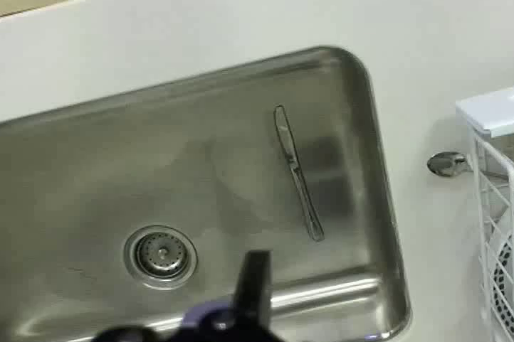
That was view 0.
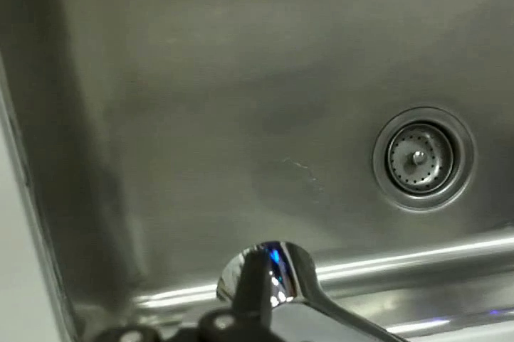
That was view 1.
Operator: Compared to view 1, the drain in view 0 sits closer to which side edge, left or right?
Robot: left
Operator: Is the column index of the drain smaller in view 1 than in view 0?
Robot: no
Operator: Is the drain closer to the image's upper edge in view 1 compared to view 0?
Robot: yes
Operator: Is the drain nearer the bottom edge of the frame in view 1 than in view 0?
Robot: no
